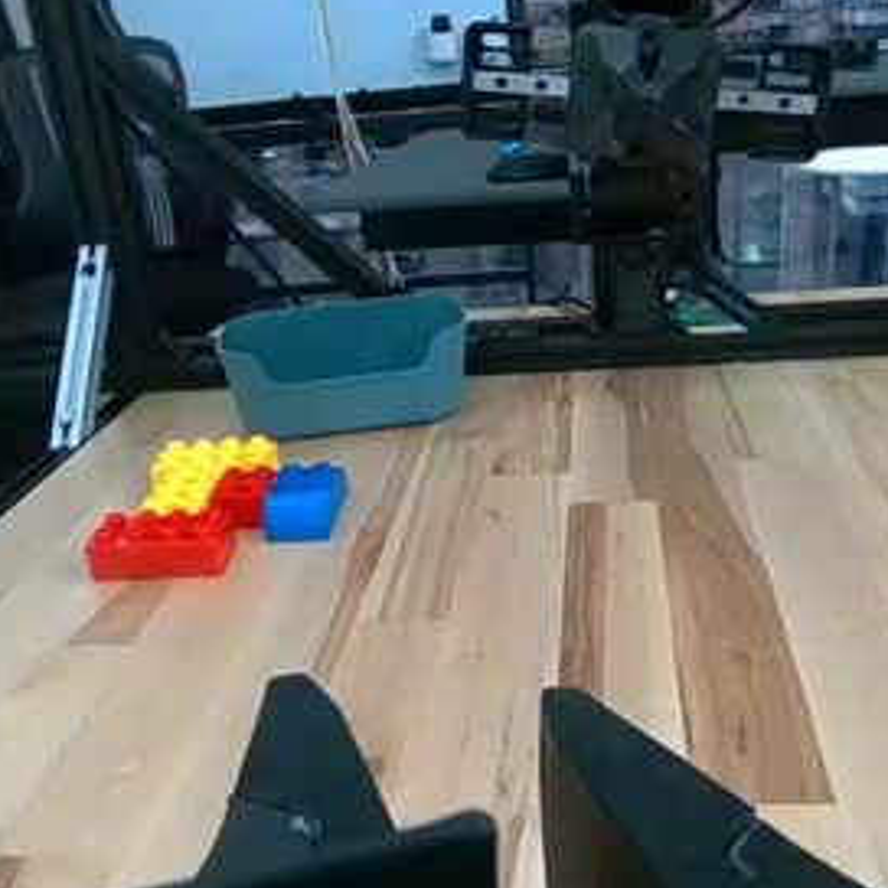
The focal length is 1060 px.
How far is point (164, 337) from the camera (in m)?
0.794
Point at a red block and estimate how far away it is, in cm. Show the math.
Position in the image: (148, 546)
Endpoints: (86, 548), (233, 543)
Apparent size = √((233 - 86)² + (548 - 543)²) = 147 px
Physical size ≈ 7.0 cm
Depth = focal length × physical size / apparent size = 1060 × 7.0 / 147 = 50.5 cm
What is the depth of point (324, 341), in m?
0.717
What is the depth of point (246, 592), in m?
0.484
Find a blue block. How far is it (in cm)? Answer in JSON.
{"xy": [308, 497], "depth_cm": 52.5}
